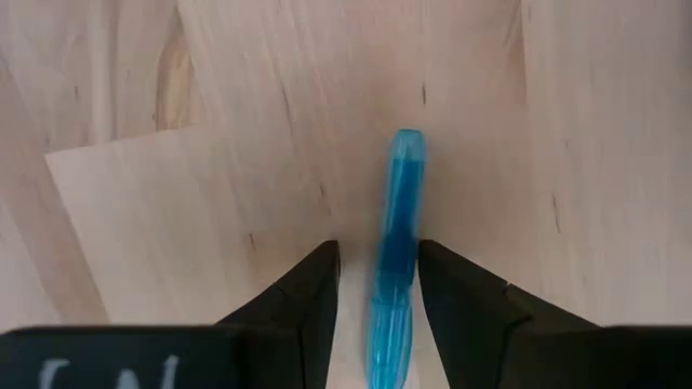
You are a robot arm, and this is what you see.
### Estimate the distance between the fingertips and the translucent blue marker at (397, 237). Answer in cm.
Around 1.1 centimetres.

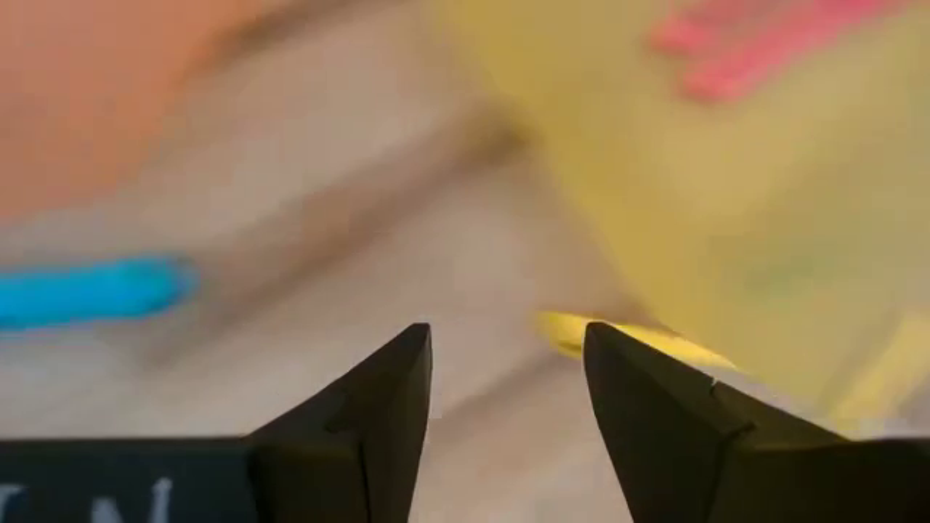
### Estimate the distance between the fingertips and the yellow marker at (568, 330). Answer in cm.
Around 8.2 centimetres.

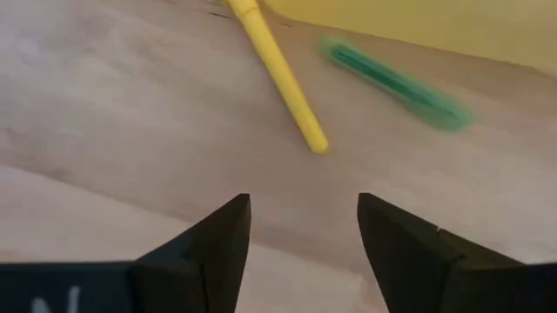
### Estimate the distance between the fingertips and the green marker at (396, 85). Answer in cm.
Around 8.7 centimetres.

